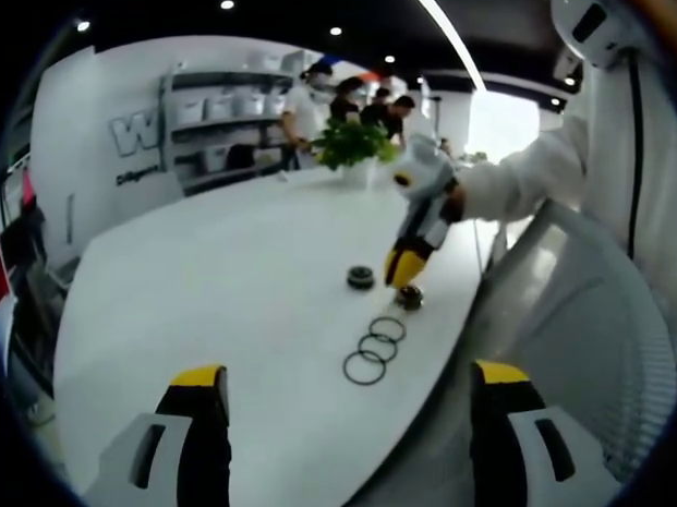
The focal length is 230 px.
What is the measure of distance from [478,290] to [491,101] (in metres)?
5.423

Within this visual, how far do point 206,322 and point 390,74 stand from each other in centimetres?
521.6

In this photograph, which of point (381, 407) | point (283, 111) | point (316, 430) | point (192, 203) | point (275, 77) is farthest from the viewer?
point (275, 77)

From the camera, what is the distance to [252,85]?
83.22 inches

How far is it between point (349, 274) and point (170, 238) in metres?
0.525

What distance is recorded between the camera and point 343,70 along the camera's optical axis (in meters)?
2.983

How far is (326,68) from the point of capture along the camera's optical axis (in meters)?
1.410

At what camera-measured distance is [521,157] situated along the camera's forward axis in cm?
25.1

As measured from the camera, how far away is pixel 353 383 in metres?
0.202

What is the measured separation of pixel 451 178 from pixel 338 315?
0.231m

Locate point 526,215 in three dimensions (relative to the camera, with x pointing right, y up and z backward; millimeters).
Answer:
(309, 66, -287)

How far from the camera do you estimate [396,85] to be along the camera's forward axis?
3.835 metres

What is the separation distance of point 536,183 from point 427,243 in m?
0.219

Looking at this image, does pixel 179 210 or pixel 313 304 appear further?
pixel 179 210

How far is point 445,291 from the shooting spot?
0.328m

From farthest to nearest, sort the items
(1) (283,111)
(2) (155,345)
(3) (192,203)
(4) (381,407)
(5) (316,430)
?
(1) (283,111) > (3) (192,203) > (2) (155,345) > (4) (381,407) > (5) (316,430)

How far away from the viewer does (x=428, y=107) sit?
1782mm

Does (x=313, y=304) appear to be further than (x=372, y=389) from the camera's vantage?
Yes

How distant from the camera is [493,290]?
0.330 metres

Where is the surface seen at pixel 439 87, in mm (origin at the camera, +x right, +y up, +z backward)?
(2317, 3883, -3995)

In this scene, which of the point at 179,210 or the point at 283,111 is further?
the point at 283,111

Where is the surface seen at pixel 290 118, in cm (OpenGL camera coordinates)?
(-35.1, 97.9, -145.0)
